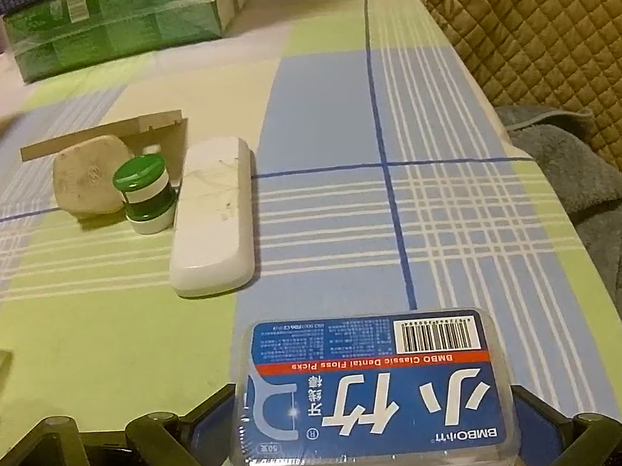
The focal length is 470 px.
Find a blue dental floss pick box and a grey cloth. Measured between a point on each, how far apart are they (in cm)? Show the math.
Blue dental floss pick box: at (401, 401), depth ≈ 11.7 cm
Grey cloth: at (599, 198), depth ≈ 54.9 cm
Offset across the image ≈ 31.4 cm
Depth offset = 54.9 − 11.7 = 43.2 cm
Distance = √(offset across the image² + depth offset²) = √(31.4² + 43.2²) = 53.4 cm
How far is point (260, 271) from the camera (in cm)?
20.9
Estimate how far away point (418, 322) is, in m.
0.134
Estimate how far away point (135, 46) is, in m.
0.395
